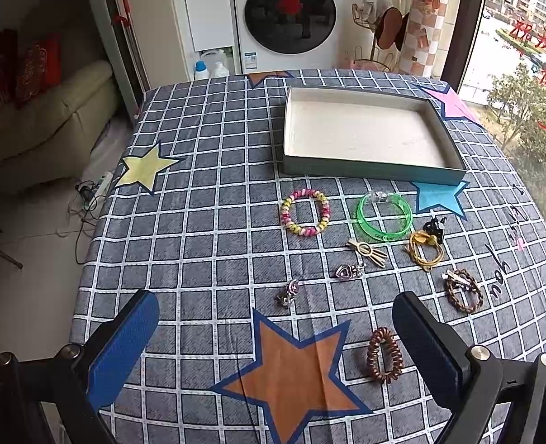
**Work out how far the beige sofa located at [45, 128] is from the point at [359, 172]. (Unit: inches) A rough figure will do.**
47 inches.

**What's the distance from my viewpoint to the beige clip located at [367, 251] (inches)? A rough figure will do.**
13 inches.

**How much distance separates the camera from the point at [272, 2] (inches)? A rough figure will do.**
44 inches.

